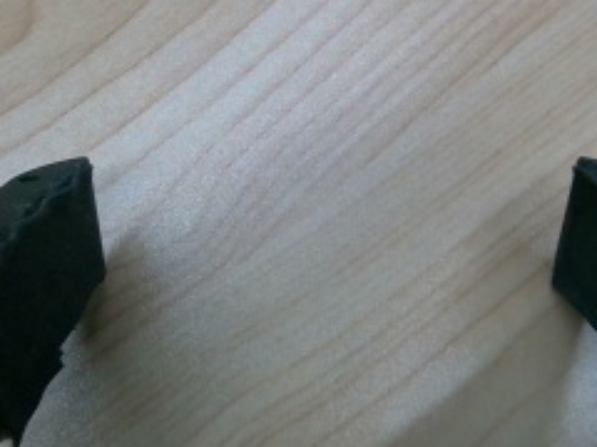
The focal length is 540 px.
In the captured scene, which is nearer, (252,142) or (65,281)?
(65,281)

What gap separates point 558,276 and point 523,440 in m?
0.029

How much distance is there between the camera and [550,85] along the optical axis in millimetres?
116

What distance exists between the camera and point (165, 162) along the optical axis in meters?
0.109

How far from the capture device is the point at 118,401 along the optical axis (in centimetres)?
9.3

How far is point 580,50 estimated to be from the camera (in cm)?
12.0

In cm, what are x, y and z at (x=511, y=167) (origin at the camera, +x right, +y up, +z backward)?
(4.3, 1.1, -10.9)

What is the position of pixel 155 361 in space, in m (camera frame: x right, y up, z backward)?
(-0.025, -0.024, -0.095)

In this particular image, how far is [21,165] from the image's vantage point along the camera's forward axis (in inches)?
4.28

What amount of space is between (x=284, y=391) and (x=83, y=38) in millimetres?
89

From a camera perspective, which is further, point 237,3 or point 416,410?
point 237,3

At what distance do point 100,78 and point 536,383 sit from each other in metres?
0.105

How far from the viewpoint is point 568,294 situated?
0.097 metres

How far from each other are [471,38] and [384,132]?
3.3cm

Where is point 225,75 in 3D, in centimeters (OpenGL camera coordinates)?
(-1.6, 3.2, -11.7)

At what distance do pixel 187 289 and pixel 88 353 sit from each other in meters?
0.020

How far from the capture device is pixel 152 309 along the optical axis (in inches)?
3.88

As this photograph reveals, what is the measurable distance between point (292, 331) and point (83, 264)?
0.123 feet

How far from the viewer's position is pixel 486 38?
0.121 meters

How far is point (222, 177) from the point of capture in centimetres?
10.8

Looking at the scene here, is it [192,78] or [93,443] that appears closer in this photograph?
[93,443]
